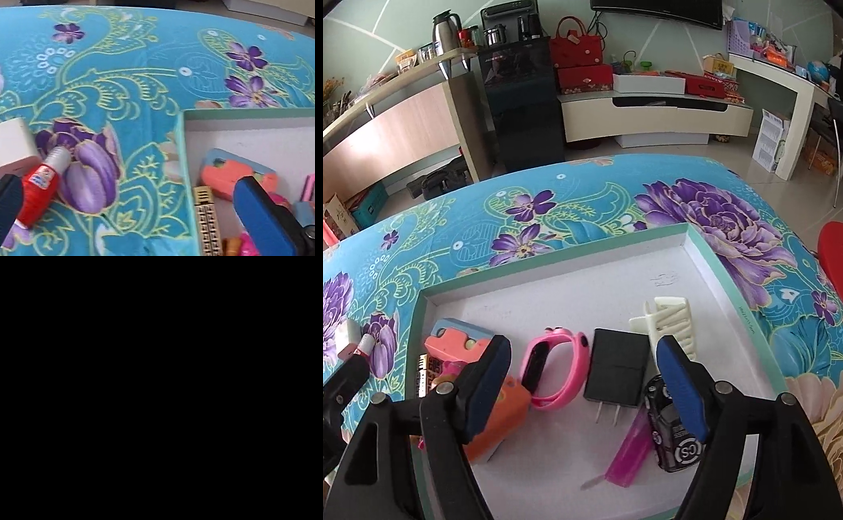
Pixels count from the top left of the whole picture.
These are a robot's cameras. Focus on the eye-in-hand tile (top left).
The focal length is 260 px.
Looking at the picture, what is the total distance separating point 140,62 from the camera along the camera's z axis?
0.29 meters

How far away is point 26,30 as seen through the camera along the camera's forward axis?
0.972 feet

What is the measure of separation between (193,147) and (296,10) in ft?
5.24

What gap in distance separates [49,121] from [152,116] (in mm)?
102

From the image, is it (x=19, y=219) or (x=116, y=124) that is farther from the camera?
(x=116, y=124)

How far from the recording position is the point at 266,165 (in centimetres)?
24.3

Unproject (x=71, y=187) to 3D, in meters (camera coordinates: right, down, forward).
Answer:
(-0.070, 0.051, 0.200)

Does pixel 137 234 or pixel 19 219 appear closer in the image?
pixel 19 219

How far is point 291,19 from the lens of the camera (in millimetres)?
1449

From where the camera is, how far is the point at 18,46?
0.909ft

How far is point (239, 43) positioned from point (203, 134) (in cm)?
18.5

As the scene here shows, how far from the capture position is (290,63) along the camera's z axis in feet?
1.16

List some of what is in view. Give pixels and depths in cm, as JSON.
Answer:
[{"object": "white adapter", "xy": [7, 148], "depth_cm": 18.1}, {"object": "red glue bottle", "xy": [43, 183], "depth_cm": 17.9}, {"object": "tray", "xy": [183, 142], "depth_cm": 21.1}]

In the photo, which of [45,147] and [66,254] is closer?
[66,254]

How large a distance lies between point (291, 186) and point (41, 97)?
0.27 meters

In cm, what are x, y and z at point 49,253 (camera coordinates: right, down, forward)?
(-7.6, 9.5, 16.2)

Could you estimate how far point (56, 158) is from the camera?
197mm

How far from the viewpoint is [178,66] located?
305 millimetres
